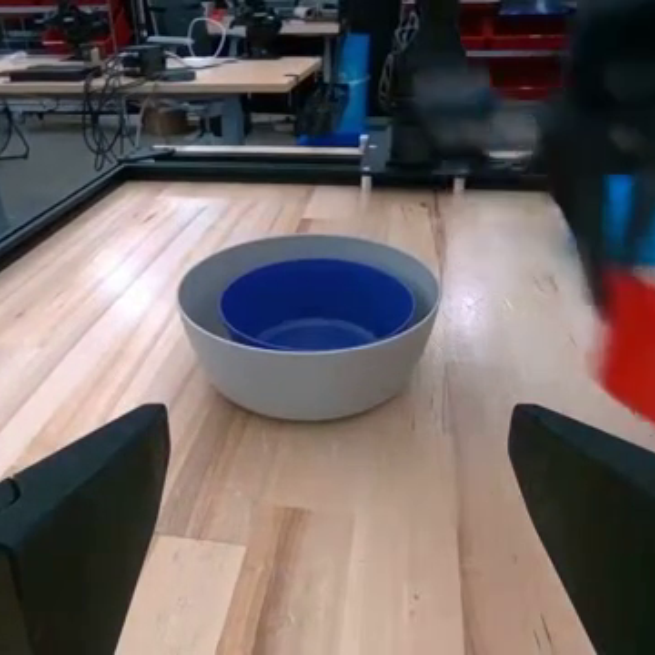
| TCP advance needed to reach the blue bowl at (x=315, y=299) | 290mm. |
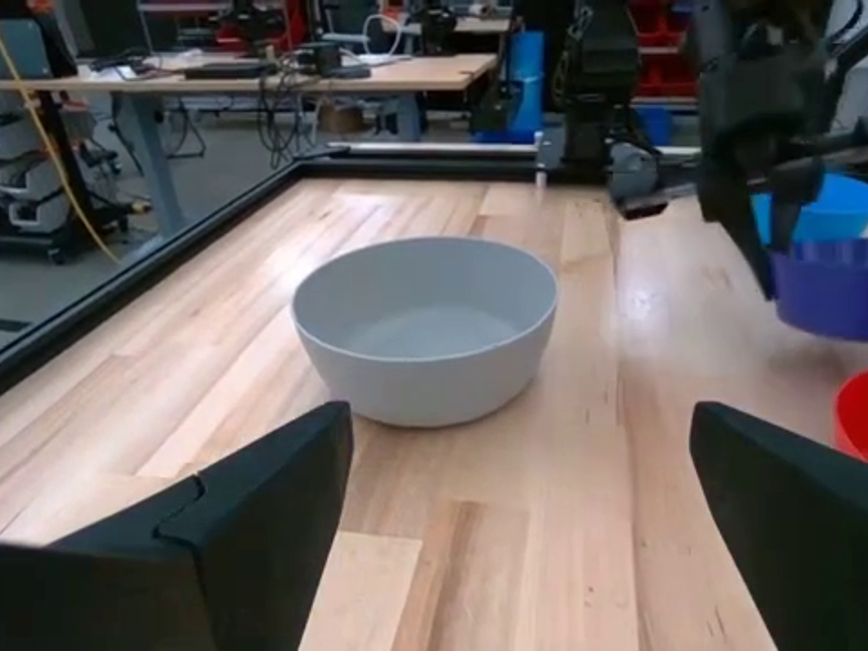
| TCP advance needed to reach the grey bowl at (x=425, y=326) | 301mm. |
